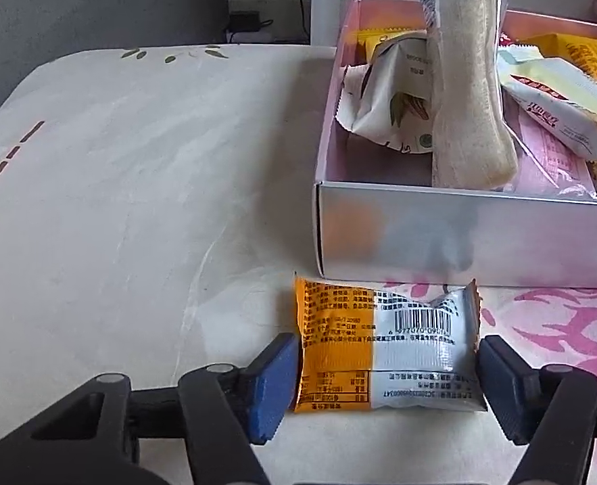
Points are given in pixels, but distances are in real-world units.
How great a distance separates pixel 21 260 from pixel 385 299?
162 millimetres

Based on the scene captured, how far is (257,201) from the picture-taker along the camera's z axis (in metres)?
0.224

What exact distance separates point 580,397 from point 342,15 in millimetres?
1144

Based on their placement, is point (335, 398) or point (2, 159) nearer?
point (335, 398)

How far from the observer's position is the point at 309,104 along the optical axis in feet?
0.918

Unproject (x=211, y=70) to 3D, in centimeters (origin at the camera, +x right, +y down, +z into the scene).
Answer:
(-6.0, -11.1, 31.3)

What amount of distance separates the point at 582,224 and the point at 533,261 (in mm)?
23

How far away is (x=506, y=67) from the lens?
20.9 cm

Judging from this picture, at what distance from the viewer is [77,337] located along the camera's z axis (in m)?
0.177

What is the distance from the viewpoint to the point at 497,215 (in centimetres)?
15.6

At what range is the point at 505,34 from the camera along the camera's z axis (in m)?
0.291

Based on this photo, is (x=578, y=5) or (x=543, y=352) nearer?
(x=543, y=352)

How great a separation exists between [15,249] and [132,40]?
548 mm

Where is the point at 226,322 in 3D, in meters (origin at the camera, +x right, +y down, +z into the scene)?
(-0.026, 0.029, 0.180)

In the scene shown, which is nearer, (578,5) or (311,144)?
(311,144)

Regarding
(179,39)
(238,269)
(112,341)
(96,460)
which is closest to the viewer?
(96,460)

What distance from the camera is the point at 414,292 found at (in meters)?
0.183

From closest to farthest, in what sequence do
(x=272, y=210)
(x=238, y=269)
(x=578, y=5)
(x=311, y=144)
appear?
(x=238, y=269), (x=272, y=210), (x=311, y=144), (x=578, y=5)

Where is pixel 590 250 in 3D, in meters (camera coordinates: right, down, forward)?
(0.105, 0.003, 0.160)

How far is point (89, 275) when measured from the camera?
198 mm

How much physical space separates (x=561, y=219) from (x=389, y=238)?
60 millimetres

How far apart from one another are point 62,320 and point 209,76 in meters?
0.185

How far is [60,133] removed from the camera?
10.68 inches
